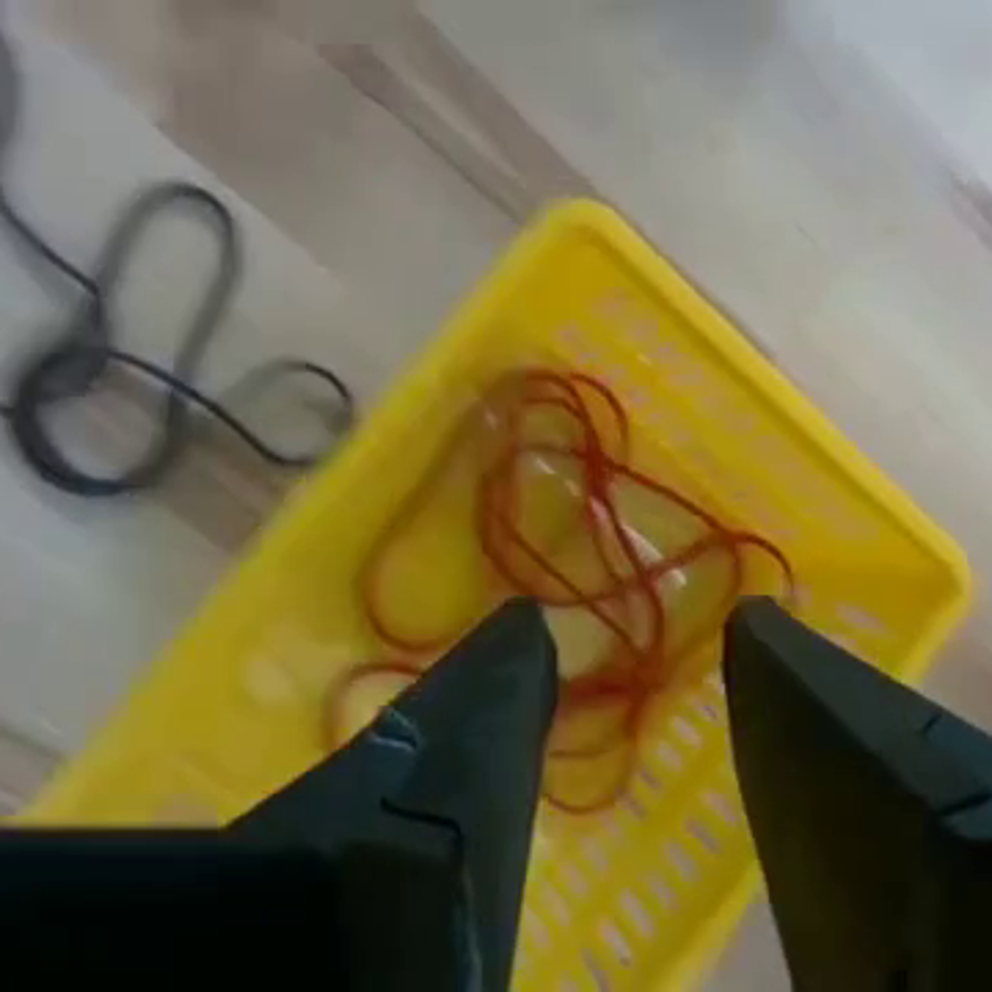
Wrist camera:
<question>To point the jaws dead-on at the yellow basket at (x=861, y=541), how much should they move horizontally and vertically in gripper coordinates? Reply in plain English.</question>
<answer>Go 5.0 centimeters right and 2.0 centimeters down.</answer>
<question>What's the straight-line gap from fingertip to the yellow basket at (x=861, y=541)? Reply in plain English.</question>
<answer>9.3 centimeters.</answer>
